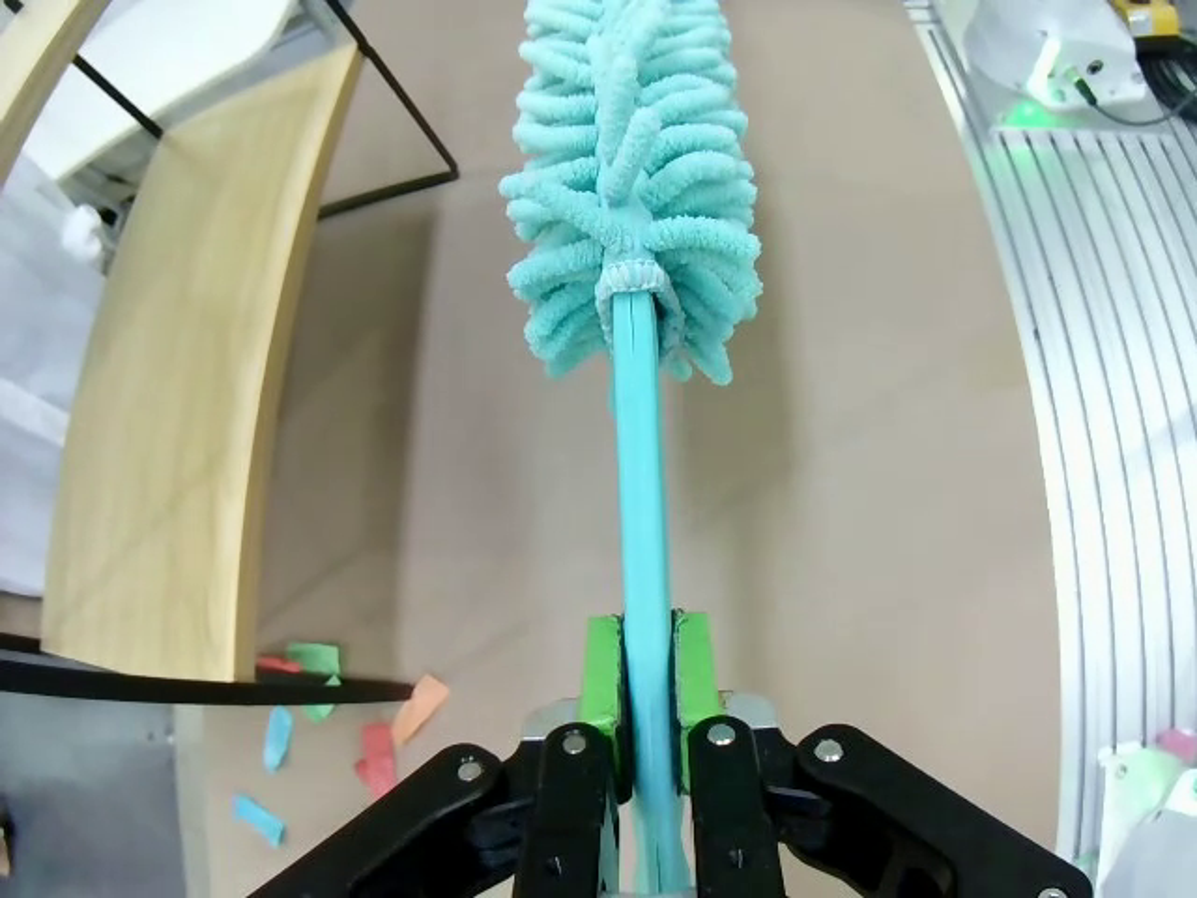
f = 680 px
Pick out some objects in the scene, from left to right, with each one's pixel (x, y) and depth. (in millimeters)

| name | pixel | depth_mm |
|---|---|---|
| wooden shelf | [169, 449] | 308 |
| blue paper scrap | [247, 809] | 414 |
| blue paper scrap | [279, 723] | 427 |
| green paper scrap | [318, 659] | 429 |
| red paper scrap | [378, 775] | 395 |
| orange paper scrap | [429, 695] | 403 |
| white plastic device | [1035, 49] | 496 |

